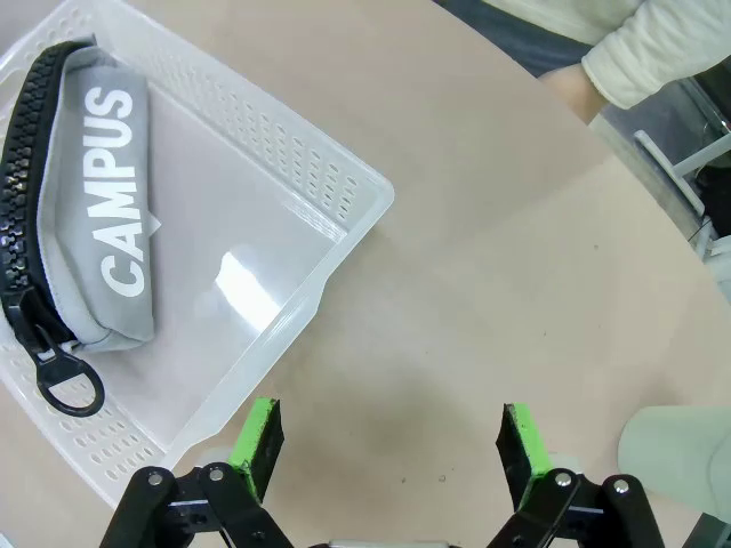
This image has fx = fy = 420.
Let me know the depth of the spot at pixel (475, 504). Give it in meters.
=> 0.227
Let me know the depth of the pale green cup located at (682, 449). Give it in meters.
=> 0.194
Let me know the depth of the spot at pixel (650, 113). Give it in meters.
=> 1.113
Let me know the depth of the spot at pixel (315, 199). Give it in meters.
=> 0.242
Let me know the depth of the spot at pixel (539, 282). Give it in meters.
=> 0.249
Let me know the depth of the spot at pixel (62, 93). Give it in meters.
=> 0.181
